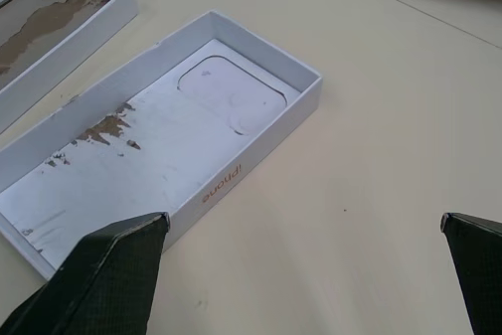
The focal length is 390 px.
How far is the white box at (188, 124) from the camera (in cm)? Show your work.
Real size ~ 19.5 cm
Edge pixels: (15, 247), (287, 55)
Size in the image = sqrt((287 - 15)**2 + (247 - 55)**2) = 333 px
Distance = focal length * real size / size in the image = 390 * 19.5 / 333 = 22.8 cm
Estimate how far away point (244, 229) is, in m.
0.217
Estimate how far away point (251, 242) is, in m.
0.213
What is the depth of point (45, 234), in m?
0.212
